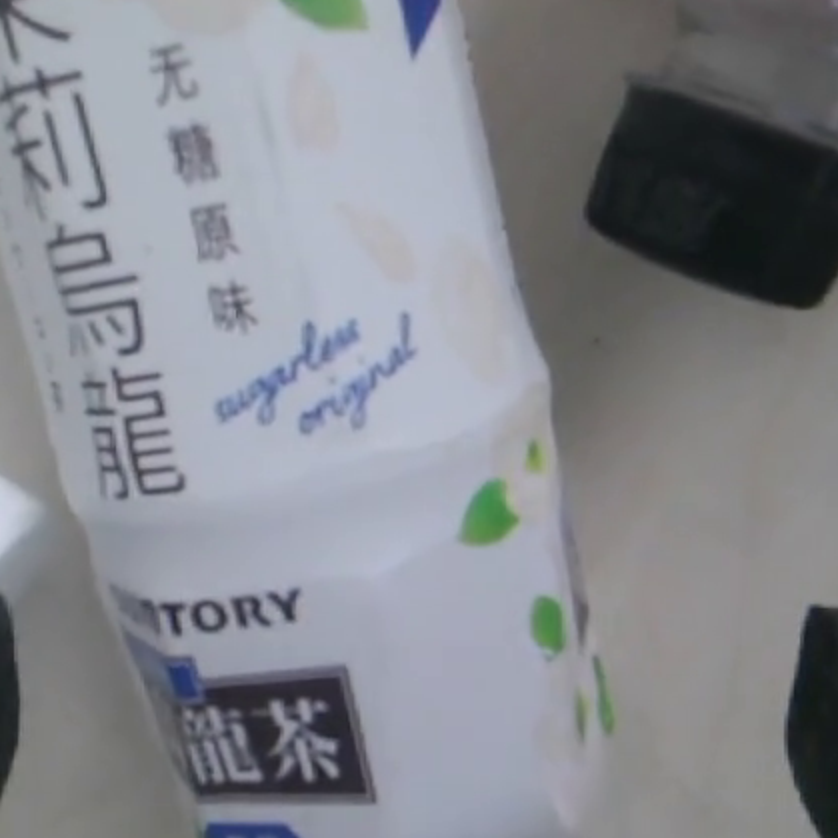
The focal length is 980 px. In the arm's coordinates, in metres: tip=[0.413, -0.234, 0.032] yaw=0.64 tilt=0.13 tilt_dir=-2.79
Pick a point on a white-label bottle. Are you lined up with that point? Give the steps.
White-label bottle: pixel (293, 375)
Spot straight below the gripper: (420, 672)
Error right in the image ≈ -0.011 m
Error up in the image ≈ 0.041 m
Image right, in the arm's axes = (cos(yaw), sin(yaw)) = (cos(0.64), sin(0.64)) = (0.802, 0.597)
Image up, in the arm's axes = (-sin(yaw), cos(yaw)) = (-0.597, 0.802)
Move = error right · image right + error up · image up = -0.011 · (0.802, 0.597) + 0.041 · (-0.597, 0.802) = (-0.033, 0.026) m
Goal = tip + move = (0.413, -0.234) + (-0.033, 0.026) = (0.380, -0.208) m
Distance to move = √((-0.033)² + 0.026²) = 0.042 m
Lined up (within 0.02 m)? 0.042 ≥ 0.02, so no
